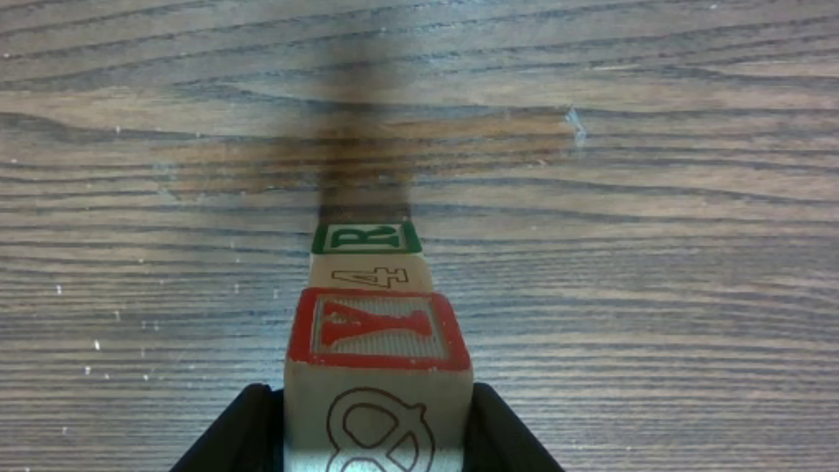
**Question:** From the wrist camera view, how far is the cube seen at (376,373) from the fingertips? Use centimeters. Tell me briefly.
**Answer:** It's 1.4 centimetres.

